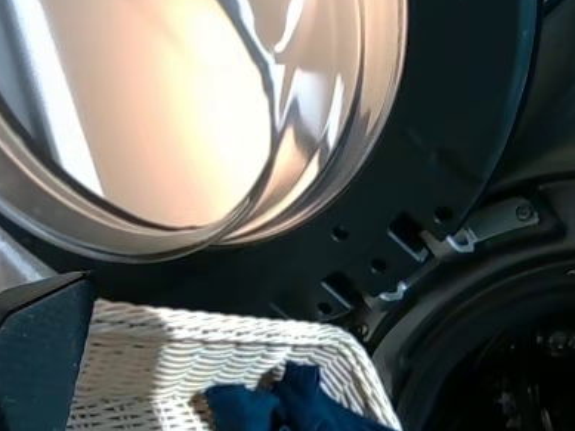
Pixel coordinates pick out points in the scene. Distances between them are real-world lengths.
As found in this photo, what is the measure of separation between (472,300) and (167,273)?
20.8 centimetres

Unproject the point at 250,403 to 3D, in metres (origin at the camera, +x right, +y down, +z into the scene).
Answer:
(-0.022, 0.111, 0.336)

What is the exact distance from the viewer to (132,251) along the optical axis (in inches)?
13.27

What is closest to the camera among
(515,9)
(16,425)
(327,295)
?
(16,425)

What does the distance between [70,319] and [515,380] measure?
340 mm

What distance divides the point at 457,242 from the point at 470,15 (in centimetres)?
14.0

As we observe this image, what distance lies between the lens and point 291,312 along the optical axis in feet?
1.317

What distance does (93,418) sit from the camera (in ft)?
0.957

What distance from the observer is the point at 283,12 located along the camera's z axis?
0.297 meters

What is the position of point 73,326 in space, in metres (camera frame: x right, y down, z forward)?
(-0.037, 0.019, 0.098)

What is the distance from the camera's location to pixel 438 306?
39.0 cm

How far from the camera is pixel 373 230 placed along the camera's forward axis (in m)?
0.347

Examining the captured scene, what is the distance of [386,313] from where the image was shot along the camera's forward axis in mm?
417

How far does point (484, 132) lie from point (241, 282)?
0.615 feet

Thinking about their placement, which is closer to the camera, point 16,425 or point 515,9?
point 16,425

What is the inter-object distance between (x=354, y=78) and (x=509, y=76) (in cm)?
7.4

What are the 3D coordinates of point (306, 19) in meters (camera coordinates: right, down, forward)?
(0.009, -0.098, 0.294)

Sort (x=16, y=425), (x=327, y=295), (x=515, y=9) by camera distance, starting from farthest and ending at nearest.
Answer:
(x=327, y=295) → (x=515, y=9) → (x=16, y=425)

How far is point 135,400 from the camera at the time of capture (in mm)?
313

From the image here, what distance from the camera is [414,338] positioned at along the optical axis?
0.403 m

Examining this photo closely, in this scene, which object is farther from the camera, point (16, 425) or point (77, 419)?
point (77, 419)

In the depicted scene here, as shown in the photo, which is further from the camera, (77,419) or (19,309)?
(77,419)

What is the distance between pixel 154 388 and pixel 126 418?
2.1 cm
